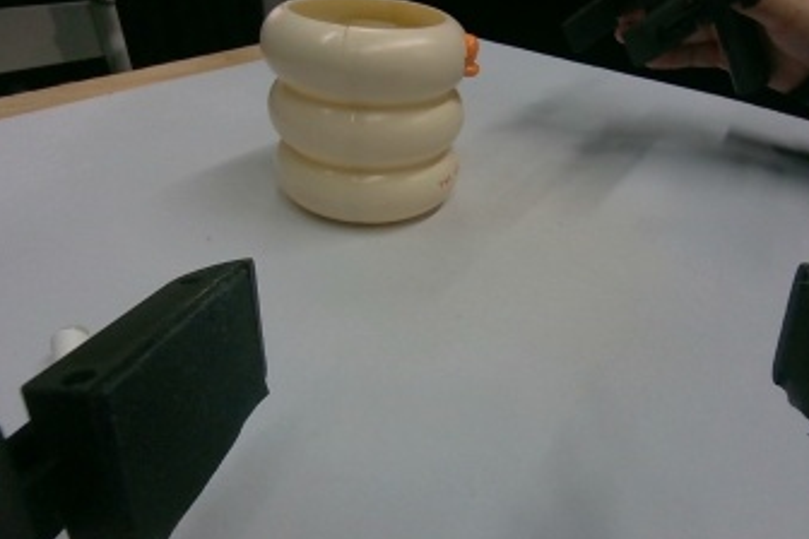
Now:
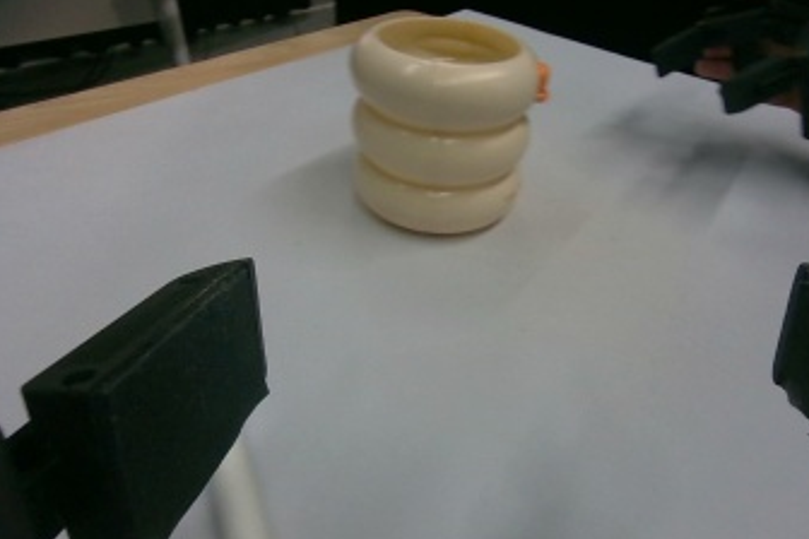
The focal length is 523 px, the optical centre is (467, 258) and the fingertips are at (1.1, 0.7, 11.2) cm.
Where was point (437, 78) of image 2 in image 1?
[357, 45]
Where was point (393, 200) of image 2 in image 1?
[318, 189]
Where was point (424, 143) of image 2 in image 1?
[348, 120]
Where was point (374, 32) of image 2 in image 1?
[287, 5]
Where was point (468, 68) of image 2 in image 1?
[390, 34]
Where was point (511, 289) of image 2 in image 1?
[447, 278]
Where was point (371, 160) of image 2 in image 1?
[293, 146]
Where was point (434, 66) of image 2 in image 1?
[353, 32]
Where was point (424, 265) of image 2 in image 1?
[353, 257]
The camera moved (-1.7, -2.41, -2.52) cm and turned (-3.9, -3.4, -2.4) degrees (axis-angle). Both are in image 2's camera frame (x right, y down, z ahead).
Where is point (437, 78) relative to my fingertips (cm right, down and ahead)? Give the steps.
Match in image 1: (357, 45)
Lens distortion: small
Corrected for the turn = (357, 45) rotated by (3.9, 3.4, 2.4) degrees = (396, 1)
Shift in y = 1 - 78 = -77 px
Pixels from centre = 1 - 258 = -257 px
Depth = (focal length * move down - pixels from centre * move ahead) / shift = (523 * (-2.41) - (-257) * (-2.52)) / (-77) = (-1260.43 - 647.64) / (-77) = -1908.07 / (-77) = 24.8 cm
Right of the camera = (x - centre x) * depth / focal length = (437 - 467) * 24.8 / 523 = -1.4 cm
Down from the camera = (y - centre y) * depth / focal length = (78 - 258) * 24.8 / 523 = -8.5 cm
From the fingertips = (right, down, depth) - fingertips = (-1.4, -8.5, 24.8) - (1.1, 0.7, 11.2) = (-2.5, -9.2, 13.6) cm
Is that point where the fingertips would close? no
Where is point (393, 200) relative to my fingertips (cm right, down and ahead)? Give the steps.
Match in image 1: (318, 189)
Lens distortion: small
Corrected for the turn = (318, 189) rotated by (3.9, 3.4, 2.4) degrees = (353, 148)
Shift in y = 148 - 200 = -52 px
Pixels from centre = 148 - 258 = -110 px
Depth = (focal length * move down - pixels from centre * move ahead) / shift = (523 * (-2.41) - (-110) * (-2.52)) / (-52) = (-1260.43 - 277.2) / (-52) = -1537.63 / (-52) = 29.6 cm
Right of the camera = (x - centre x) * depth / focal length = (393 - 467) * 29.6 / 523 = -4.2 cm
Down from the camera = (y - centre y) * depth / focal length = (200 - 258) * 29.6 / 523 = -3.3 cm
From the fingertips = (right, down, depth) - fingertips = (-4.2, -3.3, 29.6) - (1.1, 0.7, 11.2) = (-5.3, -4.0, 18.4) cm
Is that point where the fingertips would close? no
